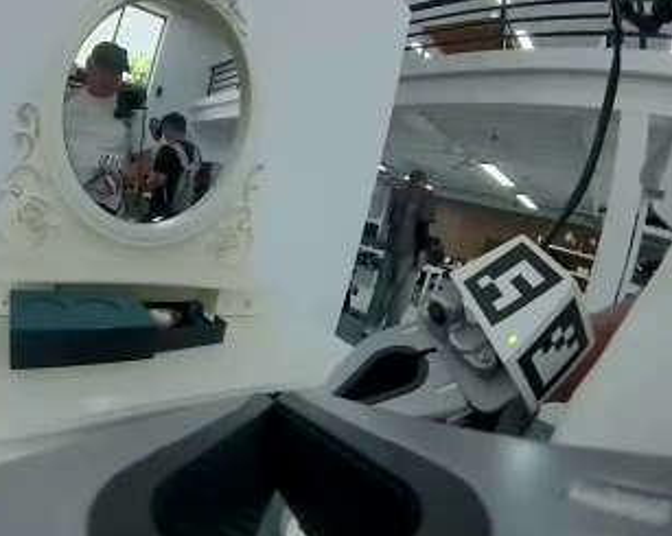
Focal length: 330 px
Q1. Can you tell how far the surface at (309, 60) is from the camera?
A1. 95 cm.

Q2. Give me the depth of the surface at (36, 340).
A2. 36 cm.

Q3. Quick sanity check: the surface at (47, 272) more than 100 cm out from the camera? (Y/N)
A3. N.

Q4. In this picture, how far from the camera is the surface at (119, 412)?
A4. 40 cm.

